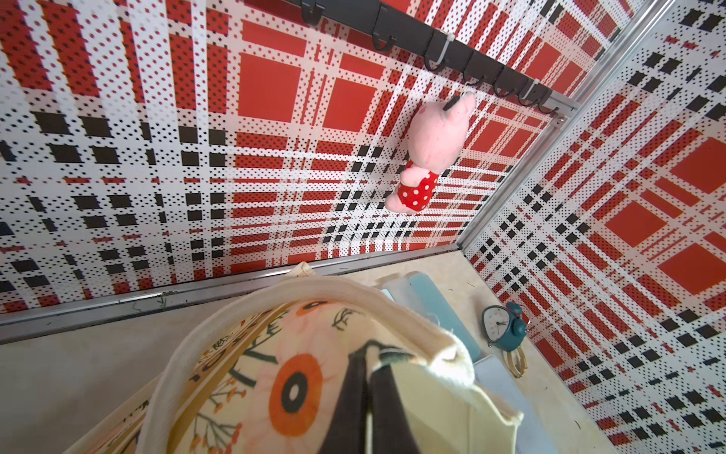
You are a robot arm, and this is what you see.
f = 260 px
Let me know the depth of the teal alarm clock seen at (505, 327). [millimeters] 585 millimeters
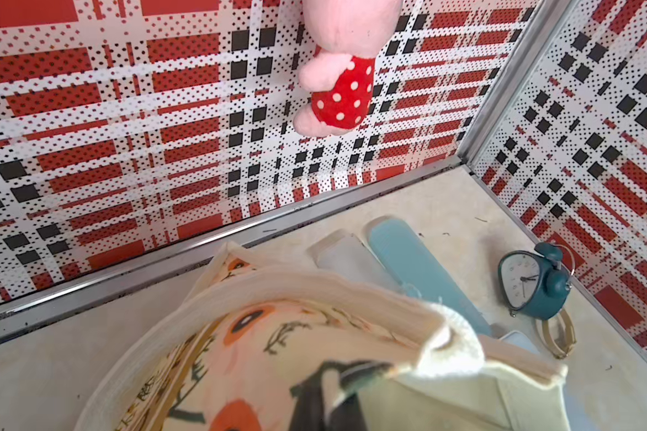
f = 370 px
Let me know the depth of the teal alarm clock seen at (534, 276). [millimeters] 529 millimeters
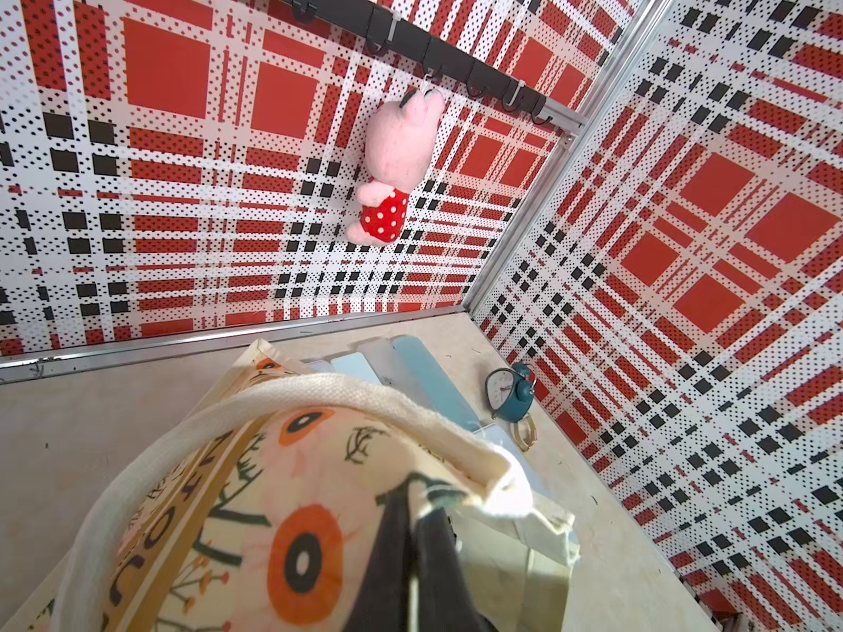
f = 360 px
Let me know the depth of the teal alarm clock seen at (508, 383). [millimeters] 671 millimeters
